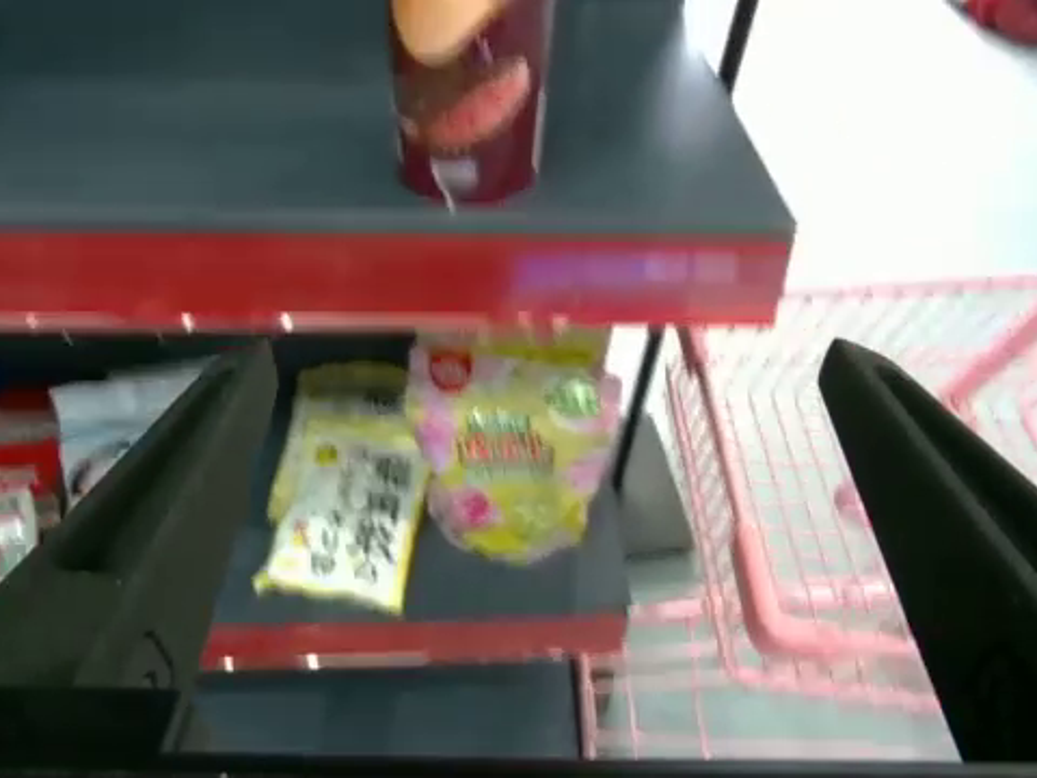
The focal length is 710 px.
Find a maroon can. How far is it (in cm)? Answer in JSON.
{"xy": [472, 44], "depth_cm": 25.5}
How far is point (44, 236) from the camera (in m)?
0.295
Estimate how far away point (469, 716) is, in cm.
94.9
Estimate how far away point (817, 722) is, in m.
1.013
